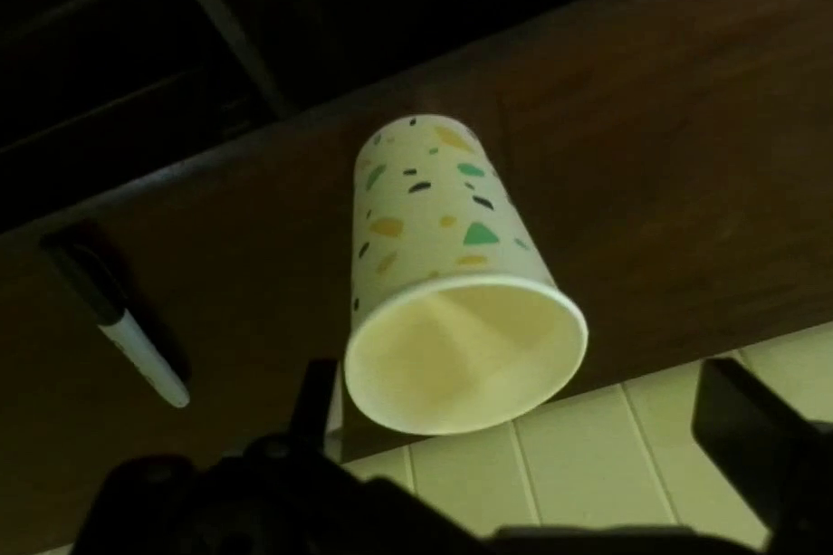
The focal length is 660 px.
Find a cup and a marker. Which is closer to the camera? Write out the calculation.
Cup: pixel (439, 208), depth ≈ 22.7 cm
Marker: pixel (124, 322), depth ≈ 32.8 cm
Depths: 22.7 < 32.8
Closer to the camera: cup
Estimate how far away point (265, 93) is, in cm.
29.0
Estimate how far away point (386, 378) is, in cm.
24.5
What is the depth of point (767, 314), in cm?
41.6
